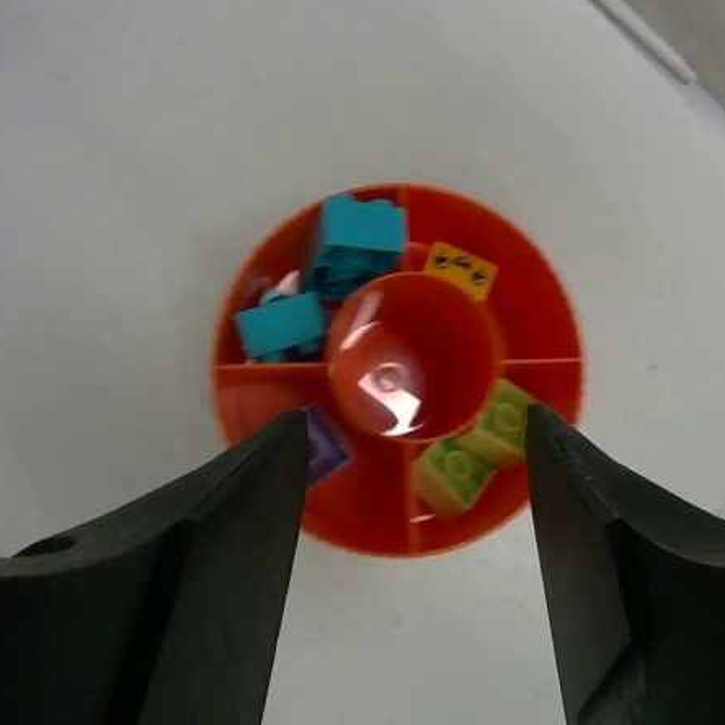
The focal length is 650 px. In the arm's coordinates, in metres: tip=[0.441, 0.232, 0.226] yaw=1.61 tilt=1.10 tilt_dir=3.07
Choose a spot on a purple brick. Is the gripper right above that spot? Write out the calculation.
Purple brick: at (329, 451)
Going straight down, the gripper lands at: (375, 441)
Error right in the image ~ -0.015 m
Error up in the image ~ -0.002 m
Image right, in the arm's axes = (cos(yaw), sin(yaw)) = (cos(1.61), sin(1.61)) = (-0.039, 0.999)
Image up, in the arm's axes = (-sin(yaw), cos(yaw)) = (-0.999, -0.039)
Move = error right * image right + error up * image up = -0.015 * (-0.039, 0.999) + (-0.002) * (-0.999, -0.039) = (0.003, -0.015) m
Goal = tip + move = (0.441, 0.232) + (0.003, -0.015) = (0.444, 0.217) m
Distance to move = sqrt(0.003**2 + (-0.015)**2) = 0.015 m
Lined up (within 0.02 m)? 0.015 < 0.02, so yes
